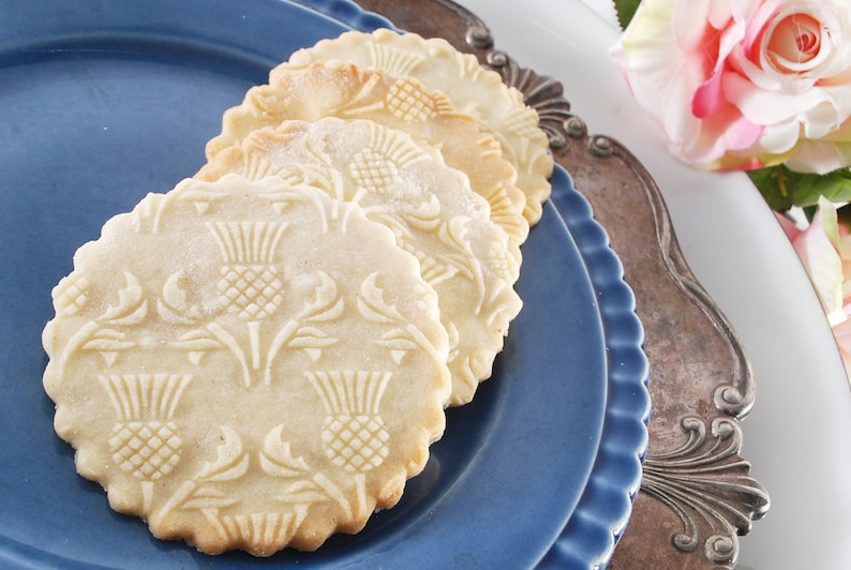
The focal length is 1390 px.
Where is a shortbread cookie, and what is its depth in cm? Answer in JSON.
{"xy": [247, 365], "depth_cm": 26.1}
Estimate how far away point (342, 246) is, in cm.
27.4
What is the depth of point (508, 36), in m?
0.377
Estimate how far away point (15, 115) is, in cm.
30.2
